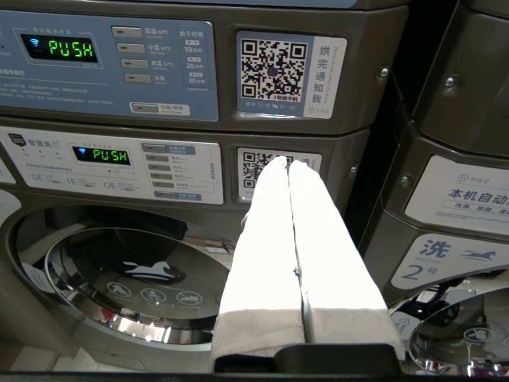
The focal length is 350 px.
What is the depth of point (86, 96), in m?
0.374
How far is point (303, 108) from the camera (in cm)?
37.4
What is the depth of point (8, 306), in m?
0.934
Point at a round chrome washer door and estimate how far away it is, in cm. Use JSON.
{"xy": [139, 275], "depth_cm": 70.1}
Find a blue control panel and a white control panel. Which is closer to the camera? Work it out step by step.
Blue control panel: pixel (70, 64), depth ~ 34.8 cm
White control panel: pixel (113, 164), depth ~ 44.7 cm
Comparison: 34.8 < 44.7
Closer to the camera: blue control panel
